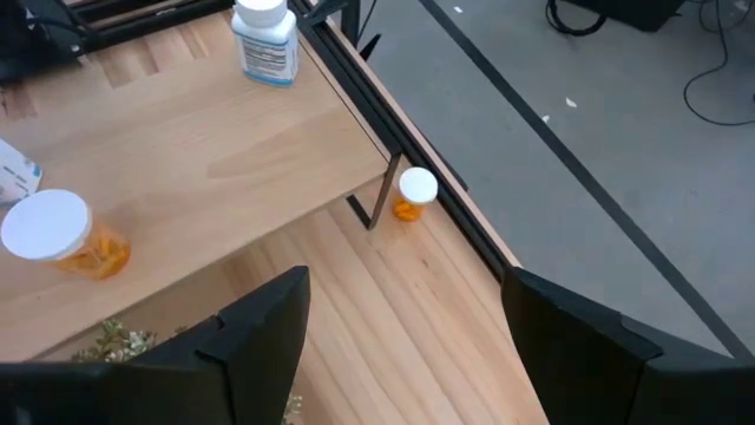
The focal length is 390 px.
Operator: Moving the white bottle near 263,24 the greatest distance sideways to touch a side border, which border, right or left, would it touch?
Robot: right
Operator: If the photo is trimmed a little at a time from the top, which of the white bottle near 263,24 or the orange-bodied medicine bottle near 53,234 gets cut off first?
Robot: the white bottle
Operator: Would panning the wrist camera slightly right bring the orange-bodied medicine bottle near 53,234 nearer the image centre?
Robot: no
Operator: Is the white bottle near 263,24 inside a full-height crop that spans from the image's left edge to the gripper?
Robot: yes
